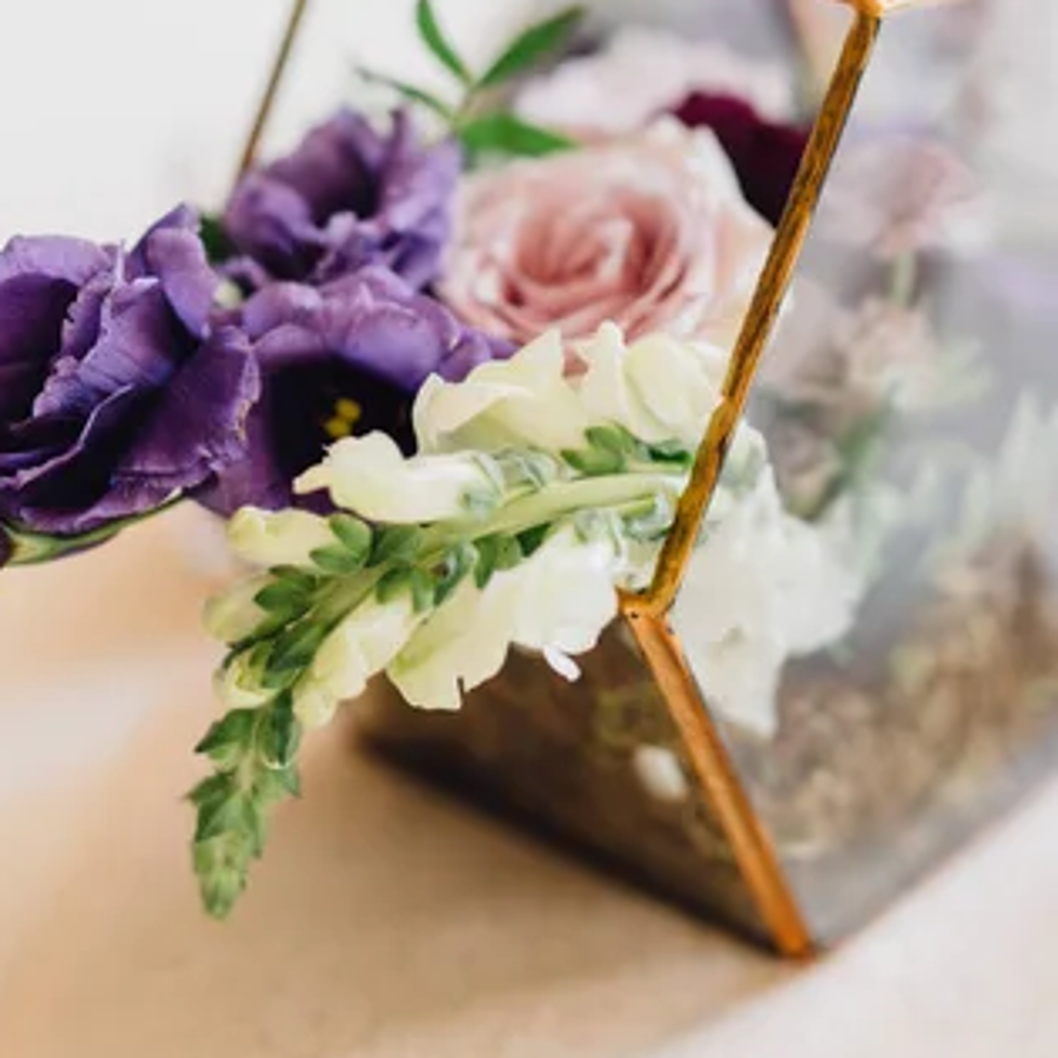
### How far is the pink rose at pixel [609, 243] to the white flower at pixel [760, 599]?
1) 9cm
2) 7cm
3) 13cm
2

### Estimate the camera's range to the flower arrangement at pixel [391, 411].
1) 95cm
2) 55cm
2

### If I'm looking through this camera, how far away is the pink rose at pixel [609, 243]?
1) 29cm
2) 15cm
3) 115cm
4) 58cm
4

### What's the straight distance from the spot at [743, 300] over to the spot at [838, 431]?
1) 4cm
2) 9cm
1

### Guess how far the white flower at pixel [760, 599] is from the lens.
1) 57cm
2) 14cm
3) 28cm
1

